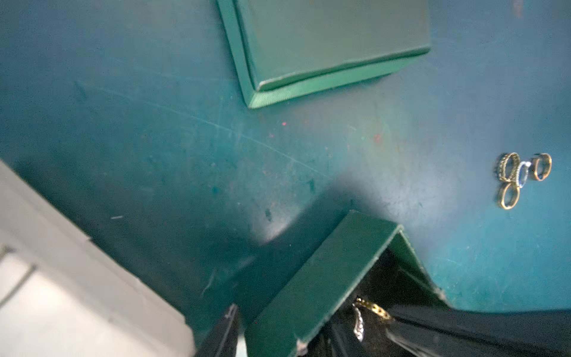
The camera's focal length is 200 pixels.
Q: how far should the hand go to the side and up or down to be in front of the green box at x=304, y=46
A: right 8 mm, up 98 mm
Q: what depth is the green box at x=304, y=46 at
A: 71 mm
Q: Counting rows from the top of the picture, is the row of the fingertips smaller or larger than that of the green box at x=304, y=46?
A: larger
